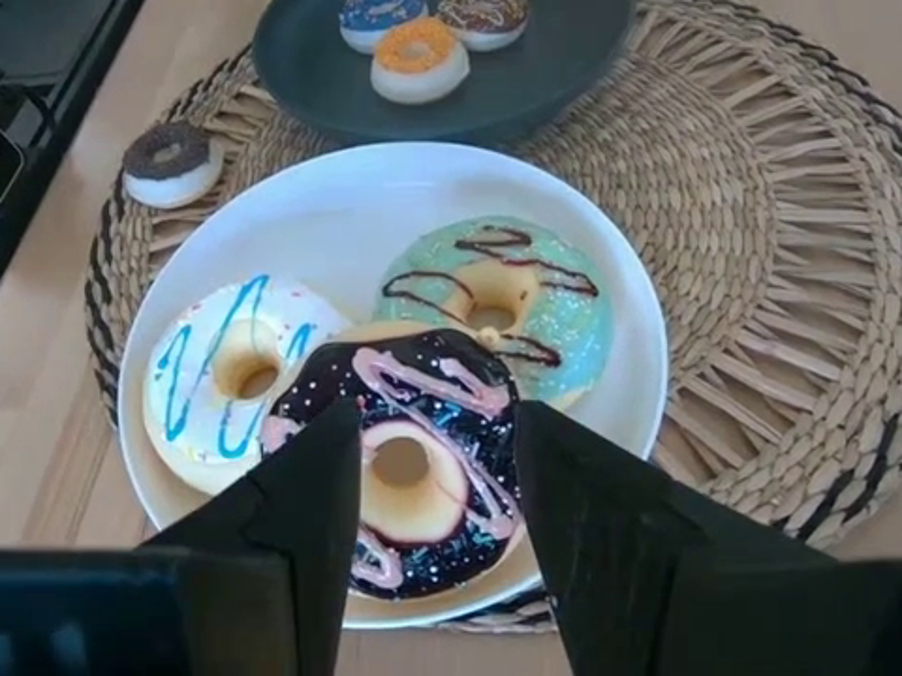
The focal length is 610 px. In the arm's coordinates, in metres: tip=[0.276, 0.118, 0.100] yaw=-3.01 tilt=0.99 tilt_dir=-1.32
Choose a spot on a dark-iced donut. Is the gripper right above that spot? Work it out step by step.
Dark-iced donut: at (406, 470)
Where the gripper would land: (465, 549)
Error right in the picture ≈ -0.014 m
Error up in the picture ≈ 0.020 m
Picture right, in the arm's axes = (cos(yaw), sin(yaw)) = (cos(-3.01), sin(-3.01)) = (-0.991, -0.131)
Picture up, in the arm's axes = (-sin(yaw), cos(yaw)) = (0.131, -0.991)
Move = error right · picture right + error up · picture up = -0.014 · (-0.991, -0.131) + 0.020 · (0.131, -0.991) = (0.016, -0.018) m
New position = tip + move = (0.276, 0.118) + (0.016, -0.018) = (0.292, 0.100) m
Length of the move = √(0.016² + (-0.018)²) = 0.024 m
Lined up (within 0.02 m)? 0.024 ≥ 0.02, so no
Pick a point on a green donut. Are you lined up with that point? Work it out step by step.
Green donut: at (497, 310)
Where the gripper would land: (465, 549)
Error right in the picture ≈ 0.017 m
Error up in the picture ≈ 0.088 m
Picture right, in the arm's axes = (cos(yaw), sin(yaw)) = (cos(-3.01), sin(-3.01)) = (-0.991, -0.131)
Picture up, in the arm's axes = (-sin(yaw), cos(yaw)) = (0.131, -0.991)
Move = error right · picture right + error up · picture up = 0.017 · (-0.991, -0.131) + 0.088 · (0.131, -0.991) = (-0.005, -0.089) m
New position = tip + move = (0.276, 0.118) + (-0.005, -0.089) = (0.271, 0.029) m
Length of the move = √((-0.005)² + (-0.089)²) = 0.089 m
Lined up (within 0.02 m)? 0.089 ≥ 0.02, so no
